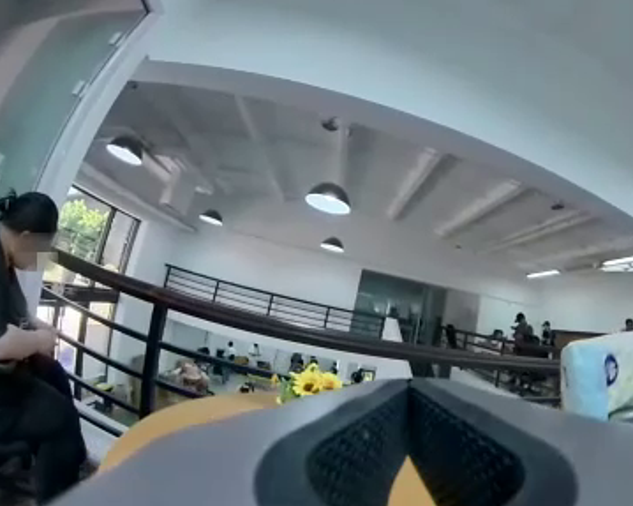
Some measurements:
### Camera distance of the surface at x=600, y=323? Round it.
Roughly 10 feet.

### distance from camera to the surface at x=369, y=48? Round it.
Roughly 4 feet.

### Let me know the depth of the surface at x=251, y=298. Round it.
Roughly 19 feet.

